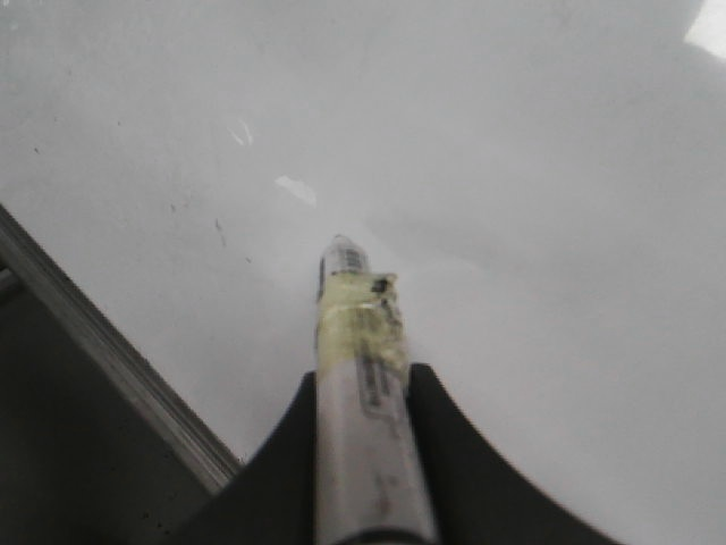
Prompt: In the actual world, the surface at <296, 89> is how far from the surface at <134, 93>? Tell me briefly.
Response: About 86 millimeters, straight-line.

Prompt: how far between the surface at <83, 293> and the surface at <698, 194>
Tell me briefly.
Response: About 257 millimeters.

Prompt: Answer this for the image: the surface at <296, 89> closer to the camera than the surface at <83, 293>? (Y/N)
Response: Y

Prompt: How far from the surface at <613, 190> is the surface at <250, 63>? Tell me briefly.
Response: The distance is about 151 millimeters.

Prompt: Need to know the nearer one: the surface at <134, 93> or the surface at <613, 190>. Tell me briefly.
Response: The surface at <613, 190> sits closer.

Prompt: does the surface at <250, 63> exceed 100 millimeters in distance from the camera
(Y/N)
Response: Y

